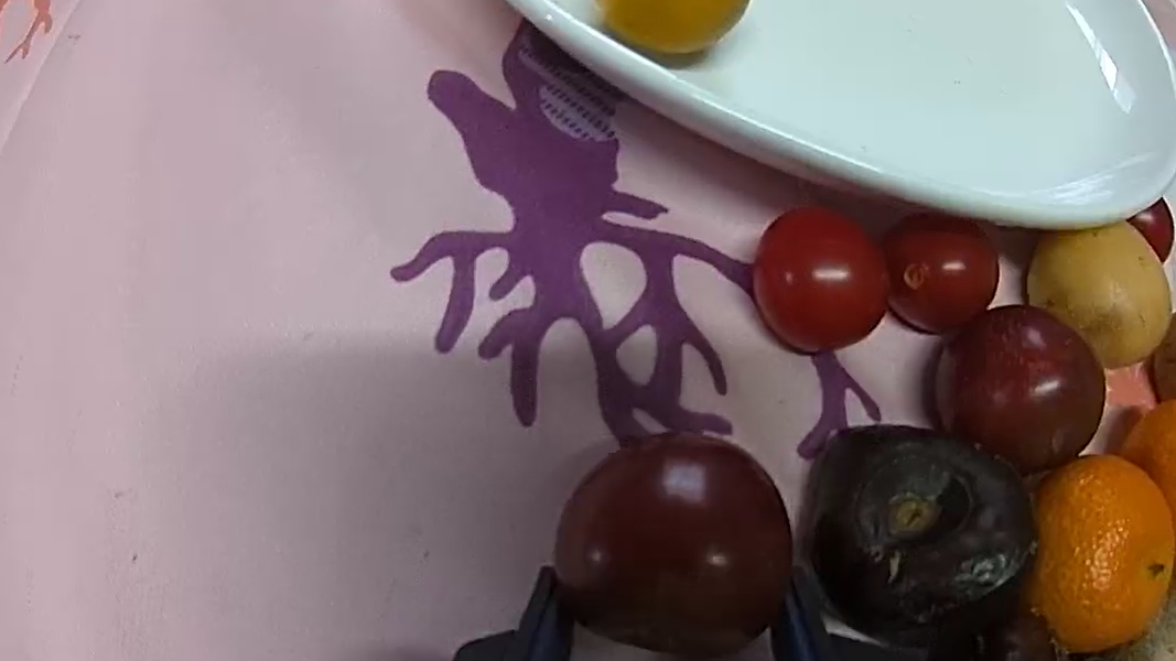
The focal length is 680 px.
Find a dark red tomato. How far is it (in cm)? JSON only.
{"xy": [675, 555], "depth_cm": 10.1}
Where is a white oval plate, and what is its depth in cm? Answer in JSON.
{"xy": [946, 42], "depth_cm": 18.4}
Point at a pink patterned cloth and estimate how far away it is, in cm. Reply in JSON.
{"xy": [173, 320], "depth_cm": 12.3}
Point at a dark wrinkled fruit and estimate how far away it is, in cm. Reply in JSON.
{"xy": [916, 534], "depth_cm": 11.8}
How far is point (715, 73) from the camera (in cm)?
15.7
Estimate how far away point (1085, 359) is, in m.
0.127
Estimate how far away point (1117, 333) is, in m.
0.147
